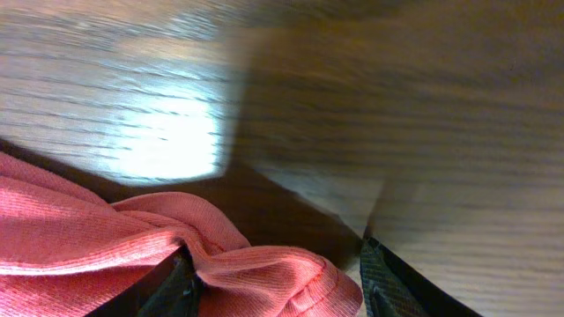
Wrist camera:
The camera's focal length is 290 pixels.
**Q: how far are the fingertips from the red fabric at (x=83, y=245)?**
Approximately 2 inches.

